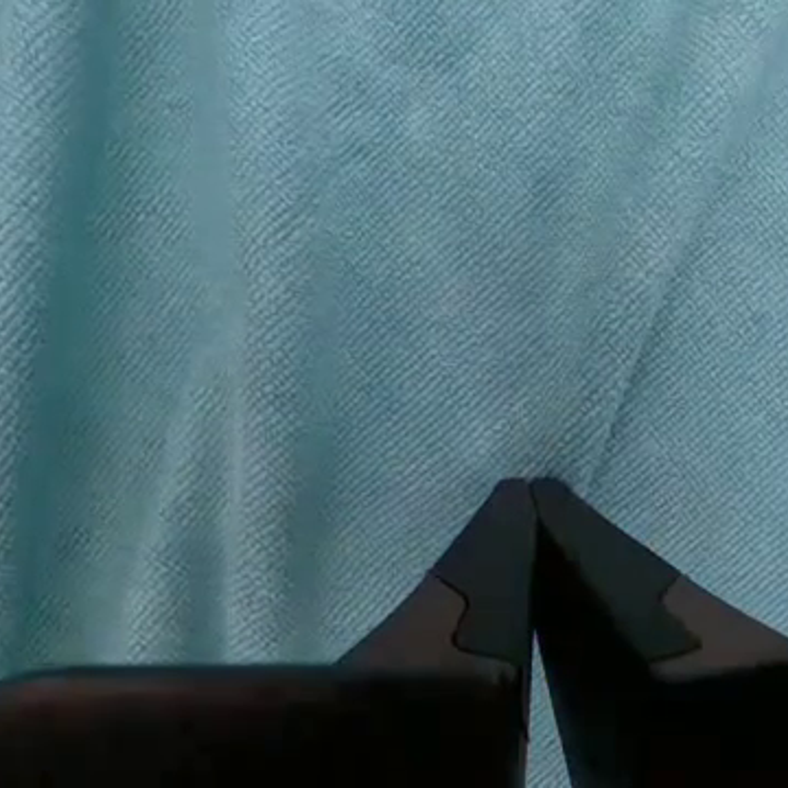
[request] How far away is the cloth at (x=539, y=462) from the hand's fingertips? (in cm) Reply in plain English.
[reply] Something like 0.9 centimetres.
